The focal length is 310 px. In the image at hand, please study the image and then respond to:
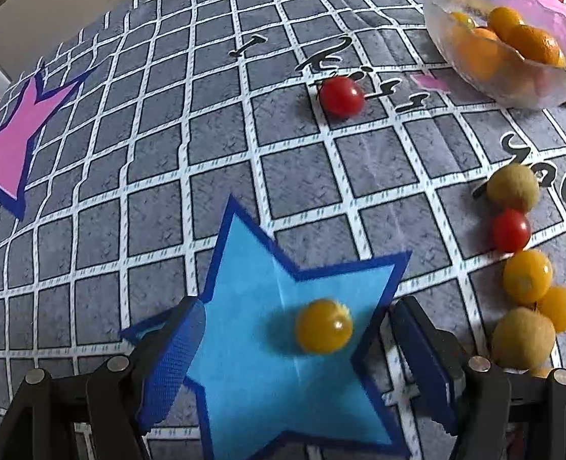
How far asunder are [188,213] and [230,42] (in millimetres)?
145

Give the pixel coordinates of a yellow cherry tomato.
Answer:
(324,325)

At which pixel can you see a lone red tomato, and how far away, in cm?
[342,97], 14.7 cm

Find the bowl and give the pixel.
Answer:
(443, 8)

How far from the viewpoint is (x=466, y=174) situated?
0.445 ft

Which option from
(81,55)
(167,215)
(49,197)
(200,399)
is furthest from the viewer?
(81,55)

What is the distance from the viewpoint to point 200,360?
124mm

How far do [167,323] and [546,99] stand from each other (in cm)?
22.0

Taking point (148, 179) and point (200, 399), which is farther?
point (148, 179)

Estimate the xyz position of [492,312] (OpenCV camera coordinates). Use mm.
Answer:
(89, 37, 109)

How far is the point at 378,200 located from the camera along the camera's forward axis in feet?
0.453

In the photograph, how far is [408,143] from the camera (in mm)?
147

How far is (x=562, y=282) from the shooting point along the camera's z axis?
10.6 centimetres

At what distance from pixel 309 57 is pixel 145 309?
17.7 centimetres

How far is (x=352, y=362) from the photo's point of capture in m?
0.114

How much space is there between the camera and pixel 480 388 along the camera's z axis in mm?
60

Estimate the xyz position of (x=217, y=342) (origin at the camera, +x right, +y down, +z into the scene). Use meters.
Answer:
(-0.028, 0.048, 0.125)

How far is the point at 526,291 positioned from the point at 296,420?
4.17 inches

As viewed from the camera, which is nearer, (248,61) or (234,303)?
(234,303)

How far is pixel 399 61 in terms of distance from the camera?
0.561 feet
